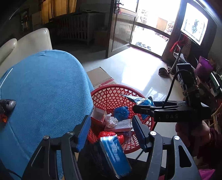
Operator: In the real world, how wide is the blue wad at column 121, row 112?
A) 68 mm
B) 149 mm
C) 326 mm
Robot: A
